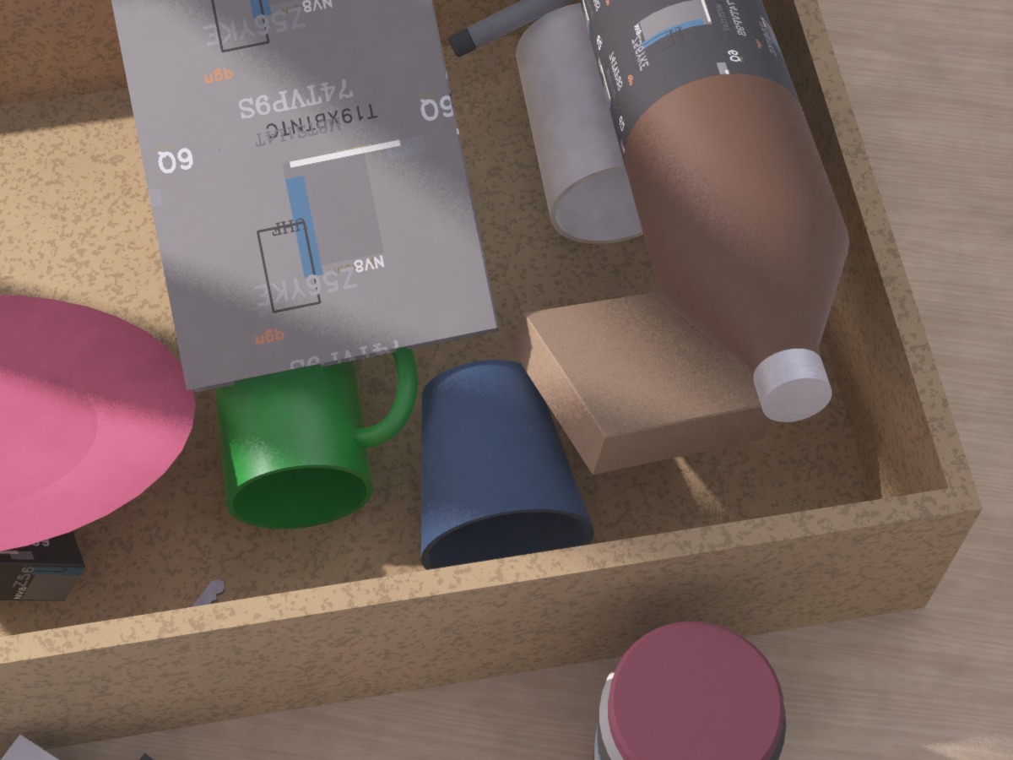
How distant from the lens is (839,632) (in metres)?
0.843

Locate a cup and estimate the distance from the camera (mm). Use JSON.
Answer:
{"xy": [494, 469], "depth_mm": 794}

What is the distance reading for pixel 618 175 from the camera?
0.964m

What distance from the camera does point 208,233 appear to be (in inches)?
32.24

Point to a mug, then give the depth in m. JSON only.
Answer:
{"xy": [300, 437], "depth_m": 0.813}

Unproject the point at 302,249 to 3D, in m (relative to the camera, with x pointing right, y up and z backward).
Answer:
(-0.098, 0.062, -0.819)

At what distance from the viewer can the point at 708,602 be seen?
0.790m

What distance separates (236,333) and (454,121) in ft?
0.478

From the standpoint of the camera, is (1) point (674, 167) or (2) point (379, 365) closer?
(1) point (674, 167)

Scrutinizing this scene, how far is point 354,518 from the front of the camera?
2.854ft

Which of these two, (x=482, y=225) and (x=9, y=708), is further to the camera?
(x=482, y=225)

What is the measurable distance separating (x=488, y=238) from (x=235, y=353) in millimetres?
191

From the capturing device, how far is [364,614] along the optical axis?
73.2 cm

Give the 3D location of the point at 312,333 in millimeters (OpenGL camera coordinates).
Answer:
(-92, 22, -817)

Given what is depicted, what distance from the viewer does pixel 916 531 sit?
2.473 ft

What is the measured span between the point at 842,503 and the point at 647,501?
99 mm

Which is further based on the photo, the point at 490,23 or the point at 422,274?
the point at 490,23

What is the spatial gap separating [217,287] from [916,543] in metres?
0.346

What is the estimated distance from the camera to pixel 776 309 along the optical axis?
72.6cm
